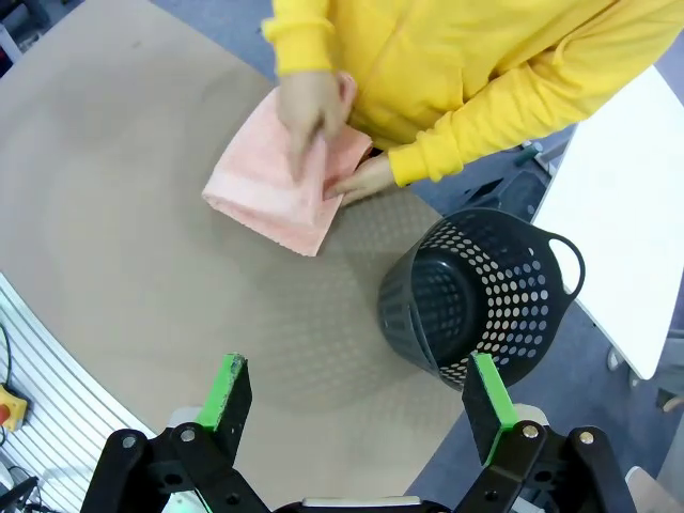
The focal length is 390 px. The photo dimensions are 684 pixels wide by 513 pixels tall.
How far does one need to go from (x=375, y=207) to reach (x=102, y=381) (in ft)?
1.81

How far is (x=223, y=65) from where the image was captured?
650 millimetres

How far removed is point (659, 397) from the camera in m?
1.84

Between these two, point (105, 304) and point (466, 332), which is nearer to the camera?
point (105, 304)

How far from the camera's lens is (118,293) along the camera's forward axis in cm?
55.3

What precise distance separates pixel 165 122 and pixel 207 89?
10.1cm

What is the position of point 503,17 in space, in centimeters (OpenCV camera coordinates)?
(19.3, -29.5, 37.0)

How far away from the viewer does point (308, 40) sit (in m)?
0.43

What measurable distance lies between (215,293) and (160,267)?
0.330ft

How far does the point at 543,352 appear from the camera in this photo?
480 mm

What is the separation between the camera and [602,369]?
1.77m

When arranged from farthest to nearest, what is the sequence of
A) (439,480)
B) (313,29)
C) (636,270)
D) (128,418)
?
(439,480)
(636,270)
(128,418)
(313,29)

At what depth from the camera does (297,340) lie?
0.60 meters

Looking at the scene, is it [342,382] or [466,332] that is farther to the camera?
[466,332]

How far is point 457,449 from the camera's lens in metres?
1.55

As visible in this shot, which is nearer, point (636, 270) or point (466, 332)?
point (466, 332)

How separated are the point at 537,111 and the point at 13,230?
884mm

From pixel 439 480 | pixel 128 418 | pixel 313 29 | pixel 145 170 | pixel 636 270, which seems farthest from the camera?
pixel 439 480

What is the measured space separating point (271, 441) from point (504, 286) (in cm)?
45.4

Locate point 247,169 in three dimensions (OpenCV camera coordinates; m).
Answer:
(-0.139, -0.137, 0.540)

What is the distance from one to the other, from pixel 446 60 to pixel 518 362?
43.7cm

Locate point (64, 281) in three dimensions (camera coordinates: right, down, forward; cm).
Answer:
(-47.1, 3.1, 53.4)

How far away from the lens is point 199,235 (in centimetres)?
59.6
